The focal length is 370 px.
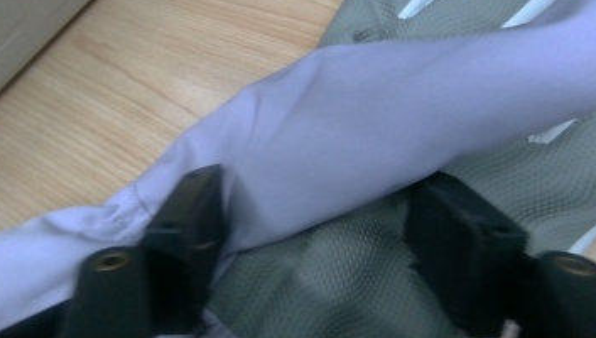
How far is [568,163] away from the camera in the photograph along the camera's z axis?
0.314 ft

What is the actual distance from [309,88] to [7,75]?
132mm

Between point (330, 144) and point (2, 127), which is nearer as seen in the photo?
point (330, 144)

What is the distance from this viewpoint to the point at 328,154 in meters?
0.086

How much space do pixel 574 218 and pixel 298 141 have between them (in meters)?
0.071

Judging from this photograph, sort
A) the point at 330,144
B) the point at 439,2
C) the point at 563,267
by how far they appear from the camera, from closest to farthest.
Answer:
the point at 563,267 < the point at 330,144 < the point at 439,2

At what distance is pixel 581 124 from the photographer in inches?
3.88

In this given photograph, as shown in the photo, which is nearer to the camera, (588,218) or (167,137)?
(588,218)

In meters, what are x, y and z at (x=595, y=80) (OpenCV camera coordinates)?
(0.056, -0.017, 0.072)

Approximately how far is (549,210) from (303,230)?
61 millimetres

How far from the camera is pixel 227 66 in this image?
150 millimetres

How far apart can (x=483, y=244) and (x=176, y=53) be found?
136 mm

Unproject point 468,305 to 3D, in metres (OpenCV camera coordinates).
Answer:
(0.033, 0.027, 0.072)

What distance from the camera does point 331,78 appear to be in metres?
0.090

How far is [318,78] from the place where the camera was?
92mm

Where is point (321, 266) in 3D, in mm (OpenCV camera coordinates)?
(6, 24, 92)

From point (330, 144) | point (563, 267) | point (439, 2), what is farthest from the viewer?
point (439, 2)

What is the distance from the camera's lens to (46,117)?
14.1 centimetres

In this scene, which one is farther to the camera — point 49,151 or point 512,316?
point 49,151

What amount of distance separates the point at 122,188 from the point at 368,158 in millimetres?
87

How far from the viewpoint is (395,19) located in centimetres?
13.1

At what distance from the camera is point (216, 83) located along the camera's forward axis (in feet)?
0.481

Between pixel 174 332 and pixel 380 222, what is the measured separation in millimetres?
56
